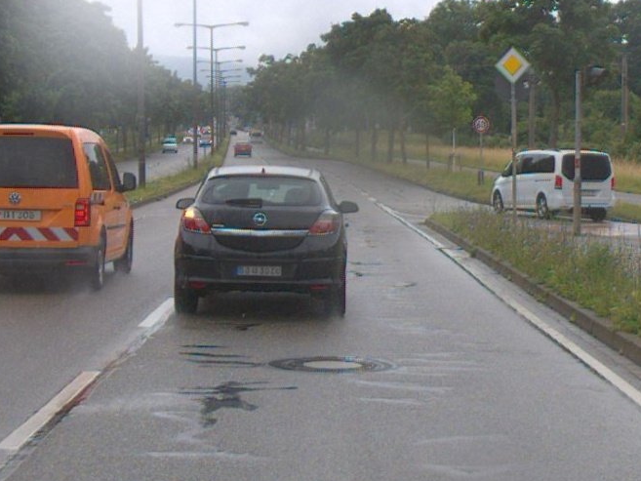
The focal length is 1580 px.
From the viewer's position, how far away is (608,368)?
12.0 meters

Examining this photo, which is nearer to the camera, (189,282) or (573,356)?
(573,356)

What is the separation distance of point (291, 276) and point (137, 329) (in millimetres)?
1460

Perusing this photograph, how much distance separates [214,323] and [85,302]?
2.65 m

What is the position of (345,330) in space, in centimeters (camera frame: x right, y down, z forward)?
(24, 78, 1440)

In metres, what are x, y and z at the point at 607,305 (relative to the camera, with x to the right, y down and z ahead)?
(2.71, 0.59, 14.83)

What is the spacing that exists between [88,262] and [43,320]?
233cm

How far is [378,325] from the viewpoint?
1451 cm

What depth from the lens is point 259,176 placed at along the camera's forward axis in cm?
1493

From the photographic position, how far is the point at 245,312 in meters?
14.5

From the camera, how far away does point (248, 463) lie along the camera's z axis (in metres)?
8.04

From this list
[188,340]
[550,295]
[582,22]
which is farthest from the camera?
[582,22]

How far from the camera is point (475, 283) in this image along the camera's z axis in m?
19.9

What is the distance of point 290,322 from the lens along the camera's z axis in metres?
14.6

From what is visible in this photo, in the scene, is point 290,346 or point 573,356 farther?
point 290,346

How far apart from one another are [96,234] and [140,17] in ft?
121

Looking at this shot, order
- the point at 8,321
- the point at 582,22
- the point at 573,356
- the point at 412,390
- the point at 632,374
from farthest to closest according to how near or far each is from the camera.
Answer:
the point at 582,22 > the point at 8,321 > the point at 573,356 > the point at 632,374 > the point at 412,390

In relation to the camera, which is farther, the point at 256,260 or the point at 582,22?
the point at 582,22

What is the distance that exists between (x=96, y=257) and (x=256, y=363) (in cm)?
591

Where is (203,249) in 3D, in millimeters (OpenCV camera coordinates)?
(-1072, 71, 14508)

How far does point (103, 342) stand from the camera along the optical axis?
523 inches

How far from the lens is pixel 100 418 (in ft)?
30.8

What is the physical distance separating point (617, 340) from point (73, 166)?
20.4ft
